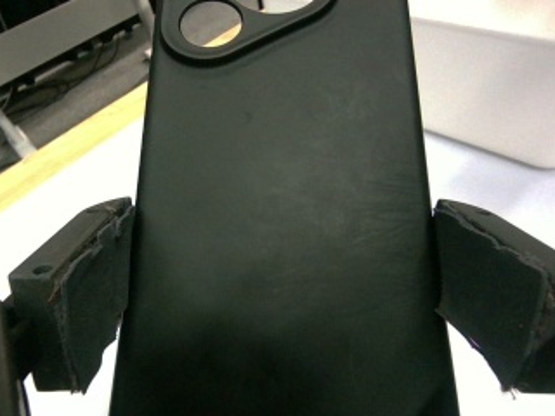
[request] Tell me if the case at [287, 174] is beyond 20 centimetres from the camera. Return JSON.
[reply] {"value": false}
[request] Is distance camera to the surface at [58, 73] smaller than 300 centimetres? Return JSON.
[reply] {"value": true}
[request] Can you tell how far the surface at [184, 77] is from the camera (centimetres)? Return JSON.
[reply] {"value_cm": 9.5}
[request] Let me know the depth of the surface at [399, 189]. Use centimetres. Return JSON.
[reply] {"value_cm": 9.0}
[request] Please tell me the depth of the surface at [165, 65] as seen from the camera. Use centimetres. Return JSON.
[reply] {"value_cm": 9.7}
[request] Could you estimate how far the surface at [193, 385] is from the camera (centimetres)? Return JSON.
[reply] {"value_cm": 7.6}
